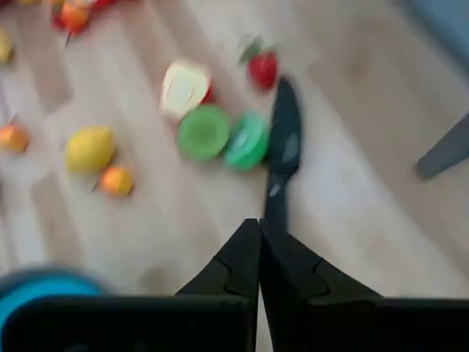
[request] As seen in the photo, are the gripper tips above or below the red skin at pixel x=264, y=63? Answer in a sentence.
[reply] The gripper tips appear below the red skin at pixel x=264, y=63 in the photo.
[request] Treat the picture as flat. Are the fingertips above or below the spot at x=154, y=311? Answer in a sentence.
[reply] The fingertips appear above the spot at x=154, y=311 in the picture.
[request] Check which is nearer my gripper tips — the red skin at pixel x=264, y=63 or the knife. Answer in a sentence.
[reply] Looking at the red skin at pixel x=264, y=63 and the knife, the one closer to the robot's fingers is the knife.
